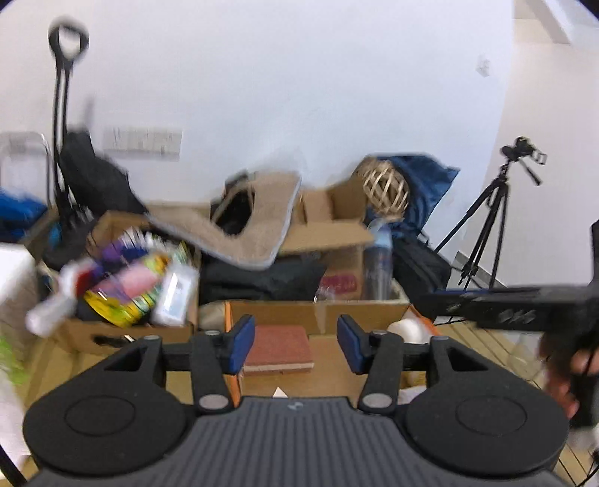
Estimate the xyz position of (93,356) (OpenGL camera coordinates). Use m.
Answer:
(-0.284, -0.146, -0.293)

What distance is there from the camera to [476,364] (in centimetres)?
7.2

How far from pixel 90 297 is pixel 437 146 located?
4.023ft

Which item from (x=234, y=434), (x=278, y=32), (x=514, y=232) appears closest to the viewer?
(x=234, y=434)

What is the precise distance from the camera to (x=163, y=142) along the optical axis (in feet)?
2.412

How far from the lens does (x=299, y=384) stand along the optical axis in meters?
0.352

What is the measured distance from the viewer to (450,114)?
950mm

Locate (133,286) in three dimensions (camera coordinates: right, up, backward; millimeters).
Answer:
(-230, -49, -344)

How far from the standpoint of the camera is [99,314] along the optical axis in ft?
0.955

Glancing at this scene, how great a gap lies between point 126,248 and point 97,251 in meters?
0.077

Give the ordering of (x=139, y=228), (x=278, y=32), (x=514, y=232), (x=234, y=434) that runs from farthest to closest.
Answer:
1. (x=514, y=232)
2. (x=278, y=32)
3. (x=139, y=228)
4. (x=234, y=434)

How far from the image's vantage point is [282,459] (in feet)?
0.138

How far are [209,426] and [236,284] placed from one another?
401 mm

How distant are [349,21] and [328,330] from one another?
3.071 feet

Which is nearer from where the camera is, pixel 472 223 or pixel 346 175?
pixel 346 175

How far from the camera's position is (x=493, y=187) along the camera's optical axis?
849 mm

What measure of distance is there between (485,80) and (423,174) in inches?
28.28

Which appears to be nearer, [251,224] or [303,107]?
[251,224]

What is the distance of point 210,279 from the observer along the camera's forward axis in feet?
1.482

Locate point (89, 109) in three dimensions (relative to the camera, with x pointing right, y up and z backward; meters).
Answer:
(-0.638, 0.435, -0.596)

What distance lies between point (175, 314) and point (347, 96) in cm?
84.4

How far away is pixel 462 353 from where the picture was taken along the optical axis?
0.266 ft

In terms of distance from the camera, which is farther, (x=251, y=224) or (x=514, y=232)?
(x=514, y=232)
